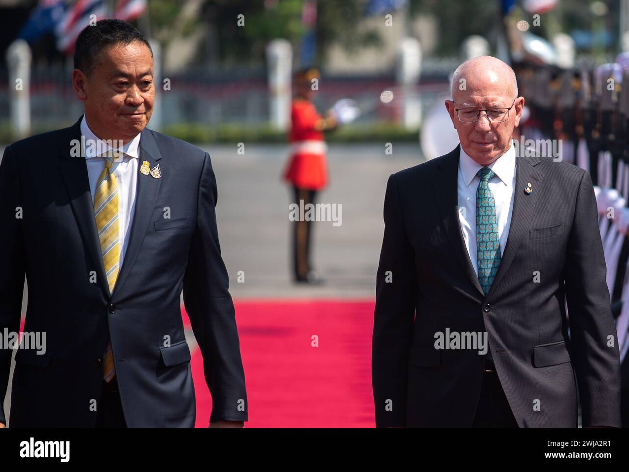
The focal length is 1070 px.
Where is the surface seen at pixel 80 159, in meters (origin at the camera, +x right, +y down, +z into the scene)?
(-0.67, -0.22, 3.03)

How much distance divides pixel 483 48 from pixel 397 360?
29999mm

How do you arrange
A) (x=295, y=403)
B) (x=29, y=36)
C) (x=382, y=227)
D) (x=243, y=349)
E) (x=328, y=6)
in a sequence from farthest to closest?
1. (x=328, y=6)
2. (x=29, y=36)
3. (x=382, y=227)
4. (x=243, y=349)
5. (x=295, y=403)

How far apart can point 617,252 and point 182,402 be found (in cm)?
276

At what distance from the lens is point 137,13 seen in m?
22.2

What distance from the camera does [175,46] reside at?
39.8 meters

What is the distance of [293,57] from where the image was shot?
37.2m

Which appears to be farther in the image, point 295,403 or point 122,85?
point 295,403

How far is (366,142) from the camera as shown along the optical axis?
29358mm

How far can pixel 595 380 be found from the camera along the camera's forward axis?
9.71 ft

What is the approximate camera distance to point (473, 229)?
10.1ft

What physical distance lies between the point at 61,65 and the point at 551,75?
95.1 ft

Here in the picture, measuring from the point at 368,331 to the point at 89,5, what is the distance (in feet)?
60.5

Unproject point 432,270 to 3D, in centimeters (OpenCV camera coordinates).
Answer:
(33, 10, 302)

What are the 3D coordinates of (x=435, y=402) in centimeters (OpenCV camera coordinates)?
(34, 47, 303)

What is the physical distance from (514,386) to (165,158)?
3.89ft

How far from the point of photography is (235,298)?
9688 millimetres

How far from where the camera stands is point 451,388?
3006 millimetres

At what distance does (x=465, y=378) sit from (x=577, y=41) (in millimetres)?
41637

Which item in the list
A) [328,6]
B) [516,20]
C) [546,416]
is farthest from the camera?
[328,6]

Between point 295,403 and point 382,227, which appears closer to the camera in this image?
point 295,403

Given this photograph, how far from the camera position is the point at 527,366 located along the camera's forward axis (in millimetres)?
2976

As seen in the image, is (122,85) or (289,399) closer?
(122,85)
